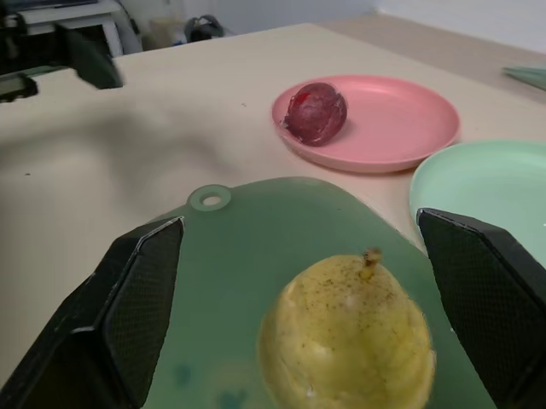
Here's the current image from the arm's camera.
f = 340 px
The distance from the camera to pixel (107,377) comes out to 5.9 cm.
Of pixel (495,276) and pixel (410,361), the more remote from the camera is pixel (410,361).
The Euclidean distance from pixel (107,377) to pixel (410,361) measures 10.1 cm.
Going straight from pixel (385,314) to pixel (495,276) covers 5.4 cm.
Pixel (83,141) appears at a camera distance of 37.5 cm.
The scene depth at pixel (385,314) is 11.5 cm.
